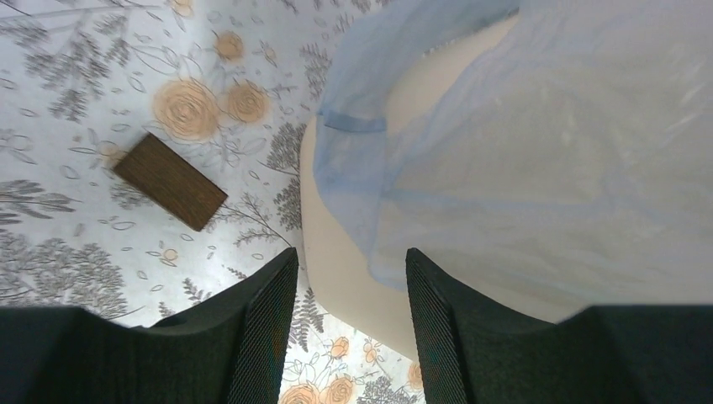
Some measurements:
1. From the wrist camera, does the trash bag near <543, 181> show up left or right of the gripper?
right
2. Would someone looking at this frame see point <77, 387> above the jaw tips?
no
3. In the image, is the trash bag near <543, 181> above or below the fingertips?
above
